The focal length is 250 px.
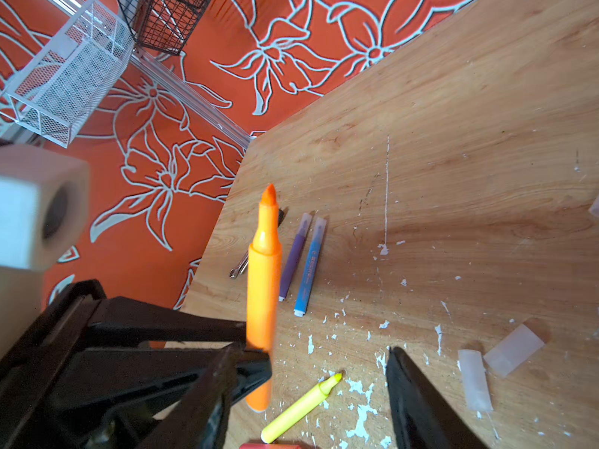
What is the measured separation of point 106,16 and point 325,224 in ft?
2.050

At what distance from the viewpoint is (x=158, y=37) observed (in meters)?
0.602

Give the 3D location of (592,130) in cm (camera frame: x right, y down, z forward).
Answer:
(23.7, -7.1, 19.0)

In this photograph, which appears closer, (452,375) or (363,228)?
(452,375)

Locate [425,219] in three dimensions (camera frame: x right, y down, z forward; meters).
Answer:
(0.137, -0.005, 0.267)

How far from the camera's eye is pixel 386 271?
0.906 feet

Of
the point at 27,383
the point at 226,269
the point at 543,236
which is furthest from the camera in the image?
the point at 226,269

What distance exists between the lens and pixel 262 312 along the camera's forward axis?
0.119 metres

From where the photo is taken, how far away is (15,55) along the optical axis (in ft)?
1.781

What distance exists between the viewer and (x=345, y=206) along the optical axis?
370 mm

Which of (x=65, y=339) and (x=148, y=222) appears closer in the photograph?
(x=65, y=339)

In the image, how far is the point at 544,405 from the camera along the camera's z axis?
15.6 centimetres

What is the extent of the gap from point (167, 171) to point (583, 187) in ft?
2.637

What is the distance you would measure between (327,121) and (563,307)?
45.3cm

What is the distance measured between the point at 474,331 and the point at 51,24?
944 millimetres

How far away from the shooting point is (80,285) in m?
0.147

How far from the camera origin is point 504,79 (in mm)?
263
